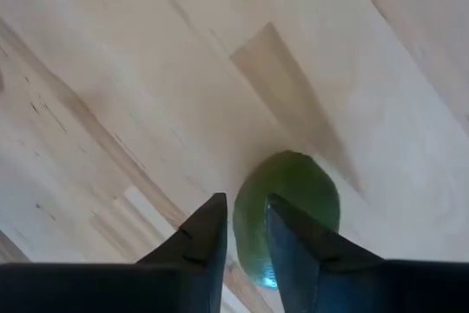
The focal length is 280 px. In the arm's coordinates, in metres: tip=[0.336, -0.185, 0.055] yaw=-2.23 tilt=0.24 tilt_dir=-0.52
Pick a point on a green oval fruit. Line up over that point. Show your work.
Green oval fruit: at (289, 176)
Going straight down, the gripper lands at: (245, 188)
Offset right in the picture ≈ 0.020 m
Offset up in the picture ≈ 0.007 m
Picture right, in the arm's axes = (cos(yaw), sin(yaw)) = (cos(-2.23), sin(-2.23)) = (-0.612, -0.790)
Picture up, in the arm's axes = (-sin(yaw), cos(yaw)) = (0.790, -0.612)
Move = offset right × picture right + offset up × picture up = 0.020 × (-0.612, -0.790) + 0.007 × (0.790, -0.612) = (-0.007, -0.020) m
New position = tip + move = (0.336, -0.185) + (-0.007, -0.020) = (0.329, -0.205) m
Distance to move = √((-0.007)² + (-0.020)²) = 0.021 m
Lined up to begin with (within 0.02 m)? 0.021 ≥ 0.02, so no
